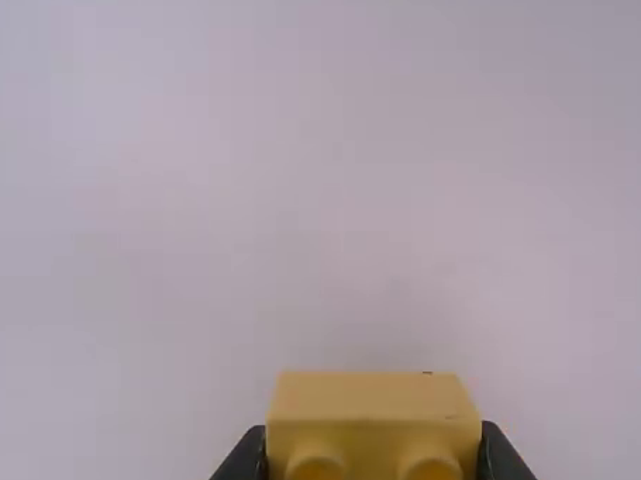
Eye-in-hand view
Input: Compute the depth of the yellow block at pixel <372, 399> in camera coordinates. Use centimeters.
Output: 8.7 cm
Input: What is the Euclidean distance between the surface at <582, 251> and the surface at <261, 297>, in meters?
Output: 0.120 m
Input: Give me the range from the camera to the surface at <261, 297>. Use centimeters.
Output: 21.2 cm
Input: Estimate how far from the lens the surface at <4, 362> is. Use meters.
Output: 0.226 m
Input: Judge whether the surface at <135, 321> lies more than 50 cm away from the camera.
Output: no
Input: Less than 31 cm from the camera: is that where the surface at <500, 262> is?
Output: yes
